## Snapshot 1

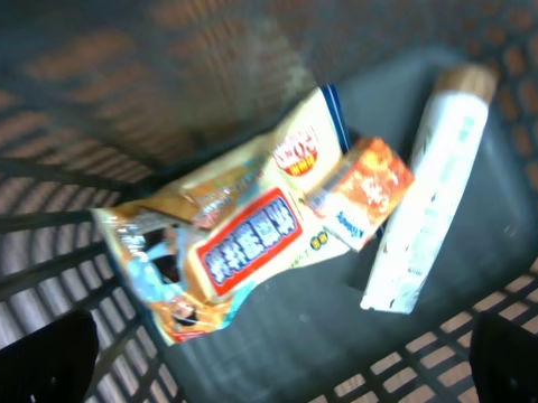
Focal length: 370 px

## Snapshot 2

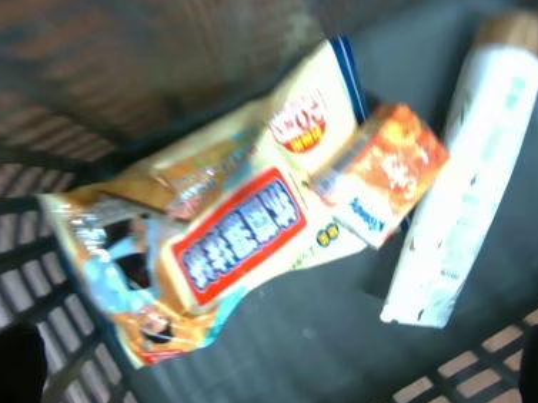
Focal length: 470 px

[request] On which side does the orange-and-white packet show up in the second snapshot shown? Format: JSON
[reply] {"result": "right"}
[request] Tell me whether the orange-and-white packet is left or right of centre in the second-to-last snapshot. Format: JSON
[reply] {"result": "right"}
